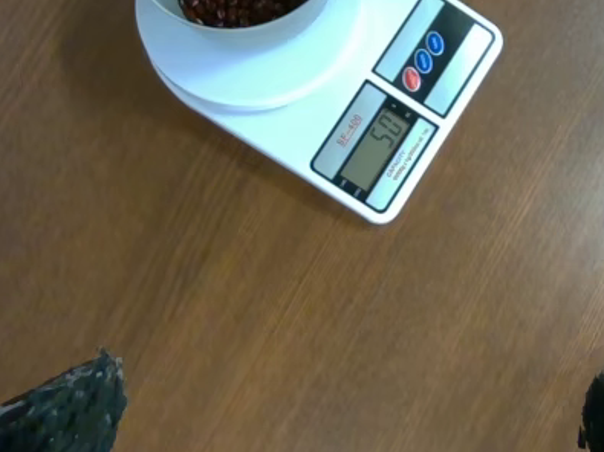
Let me know the depth of point <318, 315>.
Approx. 31.9 cm
From the camera, how far is point <503, 374>?
Approx. 29.8 cm
Tell me the distance from the viewpoint to point <488, 191>.
Approx. 31.3 cm
What is the depth value of point <83, 87>?
Approx. 36.3 cm
